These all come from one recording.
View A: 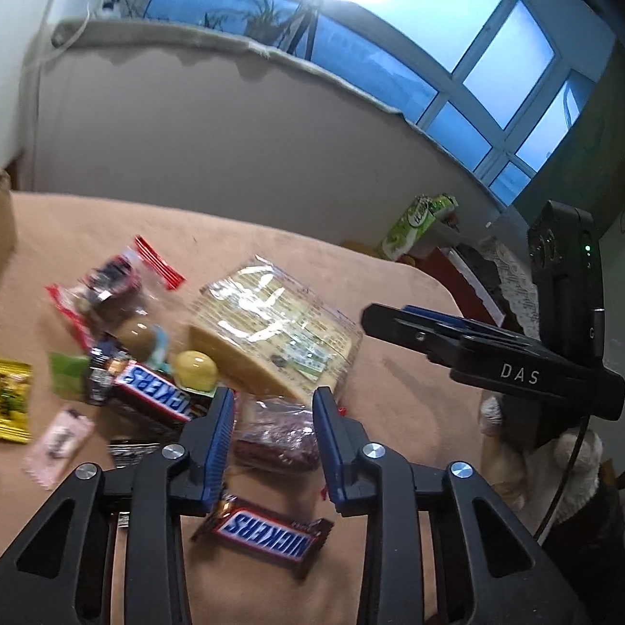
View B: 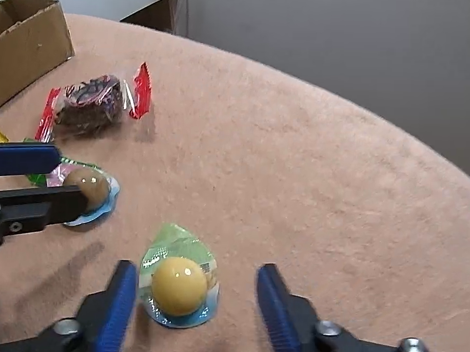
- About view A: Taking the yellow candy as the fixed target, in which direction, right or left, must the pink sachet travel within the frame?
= right
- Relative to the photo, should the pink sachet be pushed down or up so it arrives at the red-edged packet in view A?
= up
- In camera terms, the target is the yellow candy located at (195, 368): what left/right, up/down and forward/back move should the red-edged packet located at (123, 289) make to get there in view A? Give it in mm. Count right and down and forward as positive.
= (52, 46, -9)
